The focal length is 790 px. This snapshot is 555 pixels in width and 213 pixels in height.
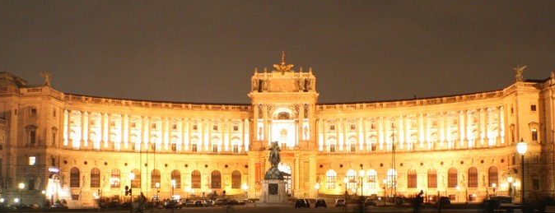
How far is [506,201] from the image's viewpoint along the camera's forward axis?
78.1m

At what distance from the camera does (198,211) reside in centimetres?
7678

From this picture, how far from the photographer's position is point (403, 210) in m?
77.9

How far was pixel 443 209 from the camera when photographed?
252 feet

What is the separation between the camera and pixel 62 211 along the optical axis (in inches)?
3082

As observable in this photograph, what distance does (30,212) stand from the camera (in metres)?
76.9

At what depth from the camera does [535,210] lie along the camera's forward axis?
175 ft

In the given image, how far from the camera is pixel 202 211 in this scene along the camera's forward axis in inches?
3023
